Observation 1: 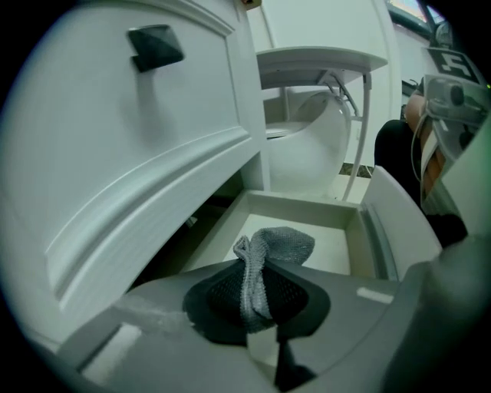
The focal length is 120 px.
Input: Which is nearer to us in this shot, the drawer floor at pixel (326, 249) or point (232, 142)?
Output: point (232, 142)
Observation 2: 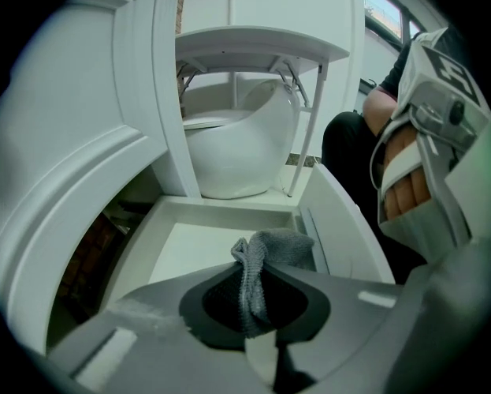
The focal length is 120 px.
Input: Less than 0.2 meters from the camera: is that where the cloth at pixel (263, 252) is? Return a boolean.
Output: true
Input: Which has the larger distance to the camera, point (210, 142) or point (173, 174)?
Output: point (210, 142)
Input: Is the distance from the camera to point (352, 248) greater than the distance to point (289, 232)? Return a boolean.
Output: false
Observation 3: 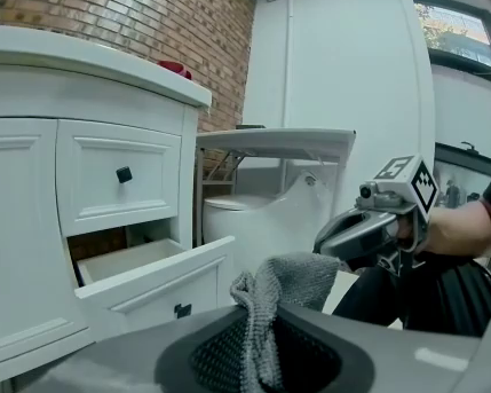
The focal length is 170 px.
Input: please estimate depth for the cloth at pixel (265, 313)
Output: 0.082 meters
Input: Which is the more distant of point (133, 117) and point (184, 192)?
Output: point (184, 192)
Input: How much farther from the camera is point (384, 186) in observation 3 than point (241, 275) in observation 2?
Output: 0.115 meters
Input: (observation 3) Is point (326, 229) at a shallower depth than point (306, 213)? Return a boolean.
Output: true
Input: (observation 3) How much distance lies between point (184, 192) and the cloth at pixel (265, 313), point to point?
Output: 0.457 meters
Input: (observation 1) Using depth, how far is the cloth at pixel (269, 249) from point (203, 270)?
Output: 0.068 meters
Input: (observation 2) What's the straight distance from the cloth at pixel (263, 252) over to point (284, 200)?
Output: 0.662 meters
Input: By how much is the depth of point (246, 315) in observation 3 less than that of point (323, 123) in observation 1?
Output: 0.322 meters
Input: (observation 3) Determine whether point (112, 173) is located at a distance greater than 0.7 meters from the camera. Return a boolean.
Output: false
